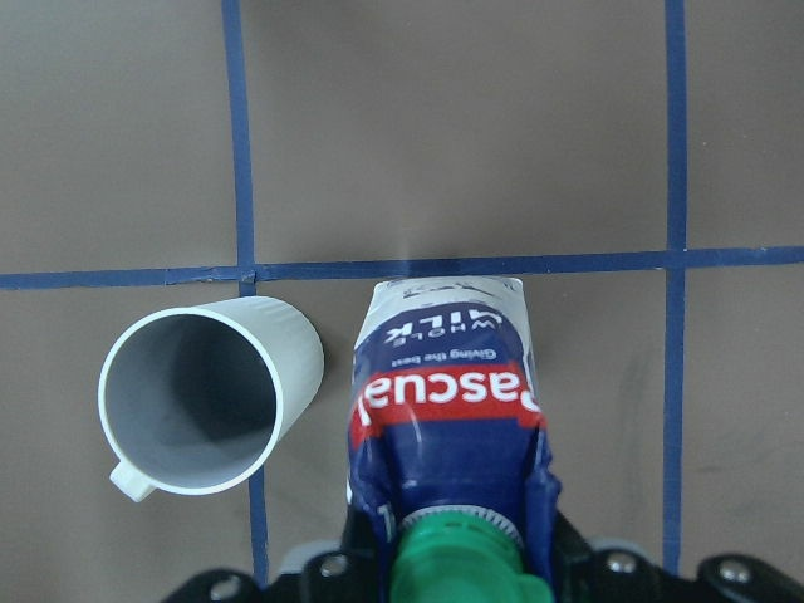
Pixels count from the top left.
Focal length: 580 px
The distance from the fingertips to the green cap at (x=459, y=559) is 42 mm.
